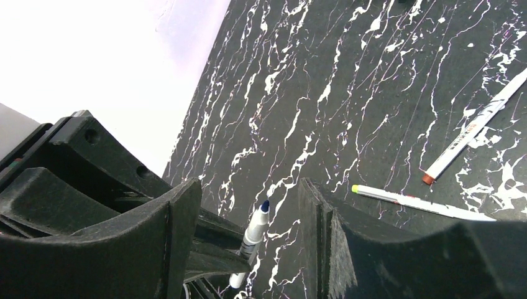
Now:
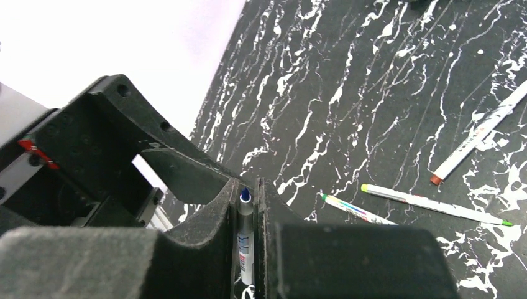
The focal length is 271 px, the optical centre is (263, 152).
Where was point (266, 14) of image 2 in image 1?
[252, 11]
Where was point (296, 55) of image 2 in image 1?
[284, 52]
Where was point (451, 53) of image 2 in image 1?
[441, 47]
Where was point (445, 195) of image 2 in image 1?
[437, 195]
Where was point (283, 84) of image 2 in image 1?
[271, 82]
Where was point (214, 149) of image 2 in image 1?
[203, 151]
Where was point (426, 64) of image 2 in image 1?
[415, 59]
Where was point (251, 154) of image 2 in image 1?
[239, 155]
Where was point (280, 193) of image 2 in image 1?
[270, 195]
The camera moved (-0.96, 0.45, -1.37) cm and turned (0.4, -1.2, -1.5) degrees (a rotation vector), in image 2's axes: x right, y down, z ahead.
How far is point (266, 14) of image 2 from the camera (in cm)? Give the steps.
Match in image 1: (252, 11)
Lens distortion: small
Without the rotation = (252, 11) rotated by (-0.4, 1.2, 1.5) degrees = (261, 13)
Disparity in x = 261 - 266 = -5 px, too small to triangulate
Depth by eye ≈ 59.7 cm
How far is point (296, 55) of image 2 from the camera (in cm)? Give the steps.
Match in image 1: (284, 52)
Lens distortion: small
Without the rotation = (284, 52) rotated by (-0.4, 1.2, 1.5) degrees = (292, 55)
Disparity in x = 292 - 296 = -4 px, too small to triangulate
Depth by eye ≈ 48.5 cm
